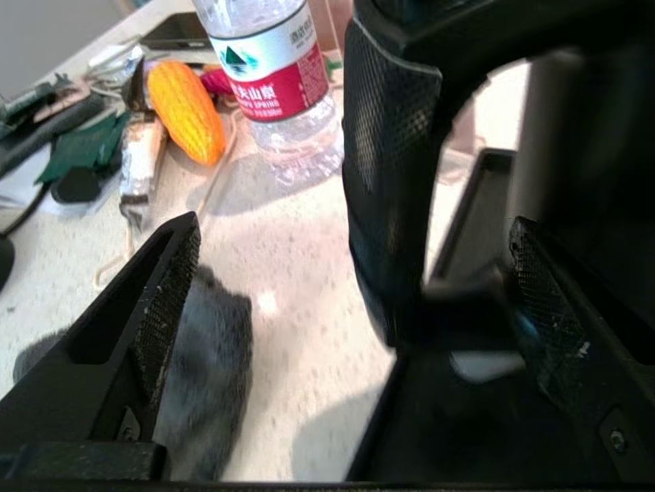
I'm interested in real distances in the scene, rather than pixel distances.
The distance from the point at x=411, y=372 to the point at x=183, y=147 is 267 mm.
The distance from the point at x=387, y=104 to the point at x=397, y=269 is 49 mm.
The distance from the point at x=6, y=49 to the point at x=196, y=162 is 1529 mm.
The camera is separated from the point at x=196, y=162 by 387 mm.
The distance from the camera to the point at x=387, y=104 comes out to 92 mm.
